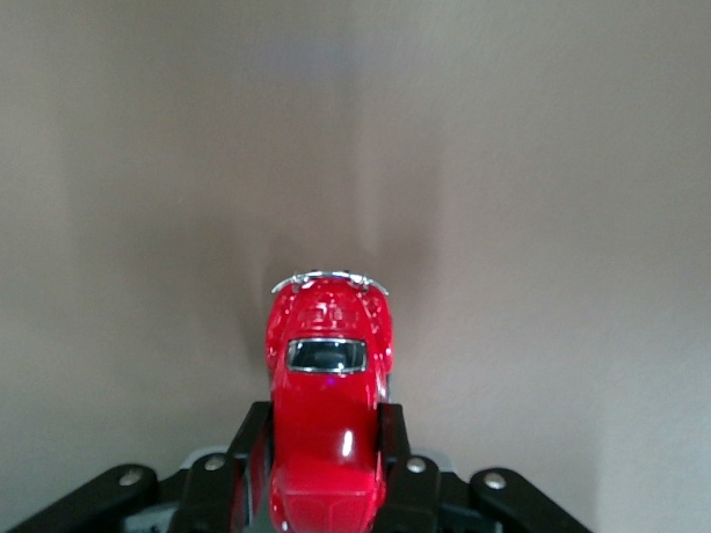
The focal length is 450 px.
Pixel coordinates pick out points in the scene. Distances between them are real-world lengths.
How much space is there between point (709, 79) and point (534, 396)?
0.448ft

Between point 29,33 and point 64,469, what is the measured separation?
0.576 ft

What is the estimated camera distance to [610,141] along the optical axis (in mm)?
166

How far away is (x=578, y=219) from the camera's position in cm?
17.2

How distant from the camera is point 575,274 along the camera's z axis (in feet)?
0.577

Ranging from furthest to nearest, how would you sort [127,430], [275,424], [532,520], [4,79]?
[127,430] > [4,79] > [275,424] > [532,520]

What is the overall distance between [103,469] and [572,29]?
0.845 feet

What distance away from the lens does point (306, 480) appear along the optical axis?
13.8 cm

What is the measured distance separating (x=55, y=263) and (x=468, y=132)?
0.168 metres

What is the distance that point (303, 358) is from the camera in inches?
5.53

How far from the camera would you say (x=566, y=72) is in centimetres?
16.2

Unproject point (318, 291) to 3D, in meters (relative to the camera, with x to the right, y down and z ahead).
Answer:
(-0.012, 0.008, 0.147)

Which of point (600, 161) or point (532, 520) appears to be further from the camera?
point (600, 161)

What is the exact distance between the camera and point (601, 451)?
19.0cm

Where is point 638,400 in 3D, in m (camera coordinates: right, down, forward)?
(0.119, 0.056, 0.186)

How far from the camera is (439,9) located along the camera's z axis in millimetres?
158

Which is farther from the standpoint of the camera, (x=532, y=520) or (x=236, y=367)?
(x=236, y=367)
